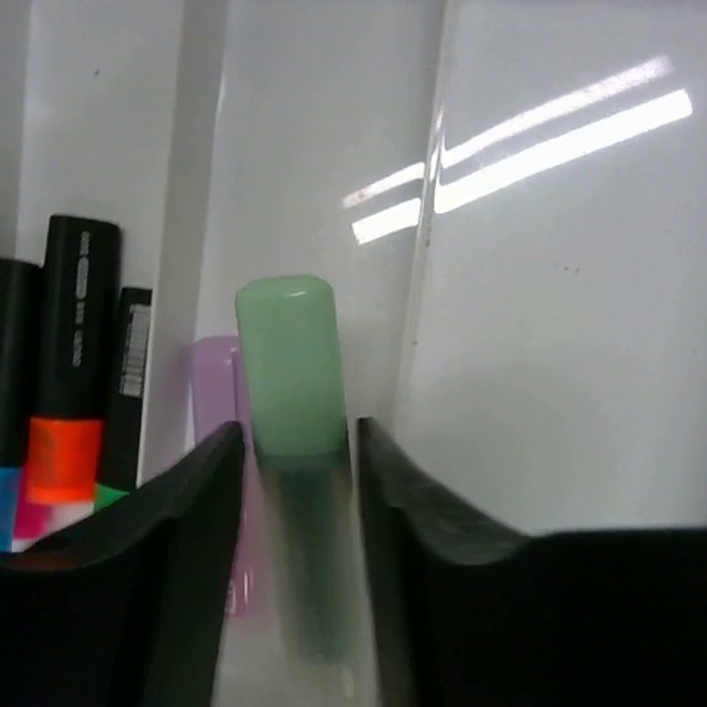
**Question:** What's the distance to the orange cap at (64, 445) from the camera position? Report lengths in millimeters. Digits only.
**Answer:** 209

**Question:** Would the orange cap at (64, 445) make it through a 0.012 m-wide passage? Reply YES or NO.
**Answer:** NO

